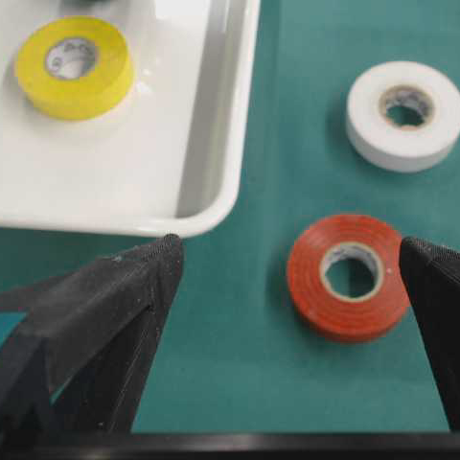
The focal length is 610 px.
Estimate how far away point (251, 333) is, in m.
0.353
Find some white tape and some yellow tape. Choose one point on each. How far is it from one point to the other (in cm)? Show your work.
White tape: pixel (402, 146), depth ≈ 38.7 cm
Yellow tape: pixel (74, 64), depth ≈ 42.2 cm
Gap across the image ≈ 22.9 cm
Depth gap = 42.2 - 38.7 = 3.5 cm
Straight-line distance = √(gap across the image² + depth gap²) = √(22.9² + 3.5²) = 23.2 cm
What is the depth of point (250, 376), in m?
0.343
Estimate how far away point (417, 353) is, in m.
0.350
